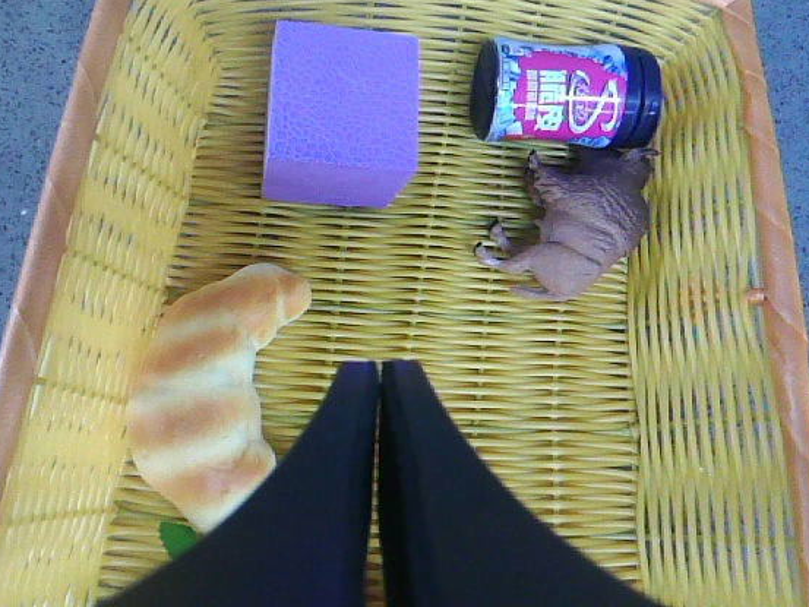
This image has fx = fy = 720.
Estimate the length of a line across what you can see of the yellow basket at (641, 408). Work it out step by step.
Actual size ≈ 29.3 cm
Edge pixels: (27, 255), (793, 255)
Size in pixels = 793 − 27 = 766 px
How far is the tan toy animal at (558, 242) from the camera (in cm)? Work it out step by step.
Actual size ≈ 8.0 cm
Edge pixels: (528, 295), (612, 150)
Size in pixels = √((612 − 528)² + (295 − 150)²) = 168 px
Depth = focal length × actual size / size in pixels = 720 × 8.0 / 168 = 34.3 cm
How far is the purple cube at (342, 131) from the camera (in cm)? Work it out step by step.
Actual size ≈ 7.7 cm
Edge pixels: (337, 205), (351, 29)
Size in pixels = √((351 − 337)² + (205 − 29)²) = 177 px
Depth = focal length × actual size / size in pixels = 720 × 7.7 / 177 = 31.3 cm
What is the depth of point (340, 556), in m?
0.06
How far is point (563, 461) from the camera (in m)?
0.32
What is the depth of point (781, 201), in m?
0.30
